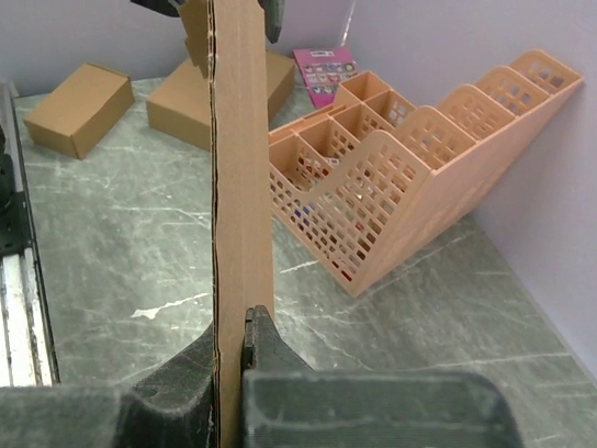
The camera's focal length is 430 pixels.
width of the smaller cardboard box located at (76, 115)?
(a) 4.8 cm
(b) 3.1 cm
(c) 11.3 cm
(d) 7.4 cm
c
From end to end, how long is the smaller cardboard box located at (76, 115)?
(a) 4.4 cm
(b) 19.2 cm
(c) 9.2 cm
b
